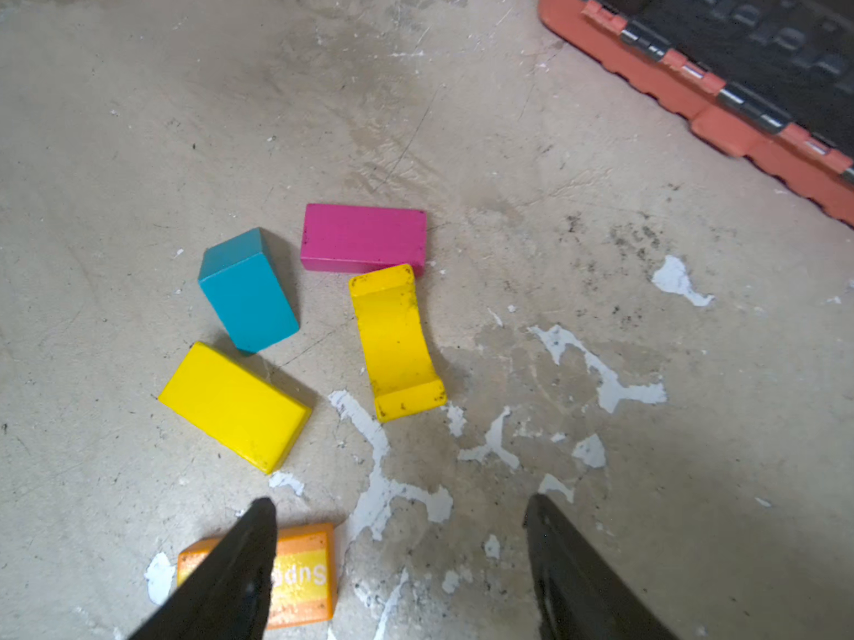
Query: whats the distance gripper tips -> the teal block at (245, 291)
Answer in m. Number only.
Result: 0.114
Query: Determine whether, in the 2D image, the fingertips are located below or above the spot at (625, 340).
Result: below
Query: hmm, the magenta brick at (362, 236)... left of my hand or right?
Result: left
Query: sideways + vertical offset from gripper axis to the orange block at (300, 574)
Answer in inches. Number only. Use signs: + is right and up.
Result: (-1.4, -2.4)
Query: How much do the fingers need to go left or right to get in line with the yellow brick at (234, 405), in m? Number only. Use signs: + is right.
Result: -0.068
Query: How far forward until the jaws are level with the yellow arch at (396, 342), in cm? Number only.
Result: 8.4
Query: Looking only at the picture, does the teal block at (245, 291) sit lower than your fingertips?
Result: no
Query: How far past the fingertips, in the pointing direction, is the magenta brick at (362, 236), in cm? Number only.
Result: 11.5
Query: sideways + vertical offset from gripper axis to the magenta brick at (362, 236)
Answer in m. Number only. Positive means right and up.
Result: (-0.015, 0.034)
